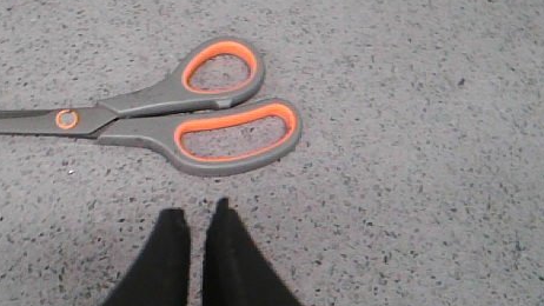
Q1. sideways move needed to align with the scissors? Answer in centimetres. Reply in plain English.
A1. Probably 2.3 centimeters left.

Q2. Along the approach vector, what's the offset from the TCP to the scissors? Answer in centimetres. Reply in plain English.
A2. 17.4 centimeters more.

